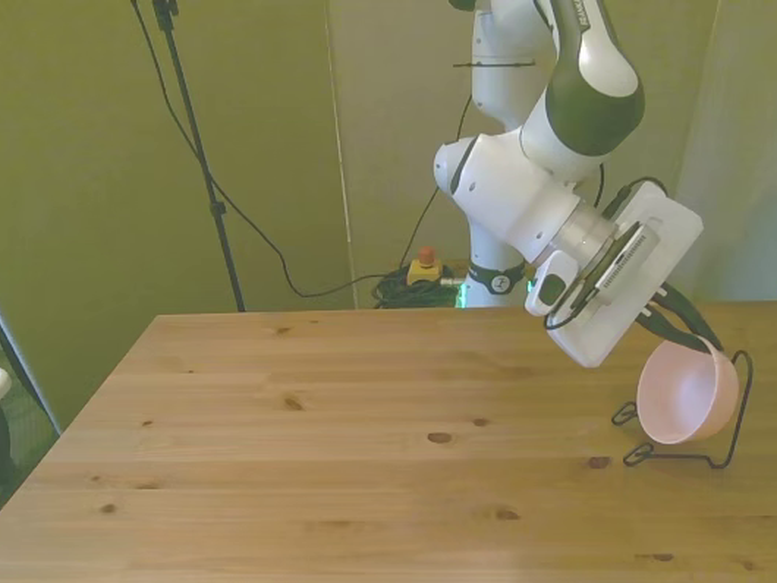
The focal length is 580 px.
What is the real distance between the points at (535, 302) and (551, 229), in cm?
7.7
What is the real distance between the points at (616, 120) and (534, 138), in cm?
8.9
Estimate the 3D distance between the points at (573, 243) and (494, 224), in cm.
8.4
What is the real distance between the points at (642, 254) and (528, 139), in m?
0.17
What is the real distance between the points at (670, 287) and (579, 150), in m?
0.18
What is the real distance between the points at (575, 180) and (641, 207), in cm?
7.6
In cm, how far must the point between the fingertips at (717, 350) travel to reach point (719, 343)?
1.4
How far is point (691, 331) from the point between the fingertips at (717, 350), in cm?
4.1
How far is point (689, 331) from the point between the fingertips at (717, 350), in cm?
4.2
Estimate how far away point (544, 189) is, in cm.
60.0
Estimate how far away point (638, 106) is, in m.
0.56
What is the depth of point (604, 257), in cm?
60.8
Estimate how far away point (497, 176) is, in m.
0.60
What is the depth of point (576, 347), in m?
0.62
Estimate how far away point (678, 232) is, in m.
0.61
